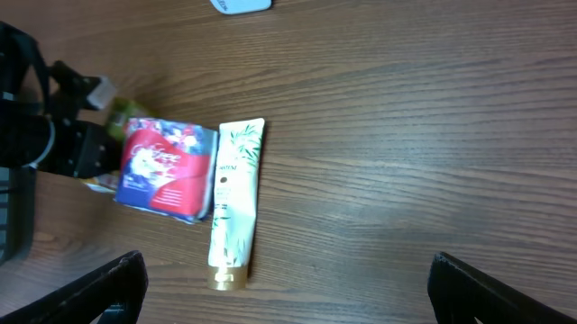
Say whether the tube near (241, 133) is left of the gripper.
=> yes
What is the projected distance from the fingertips to the tube near (241, 133) along the approach direction?
=> 29.0 cm more.
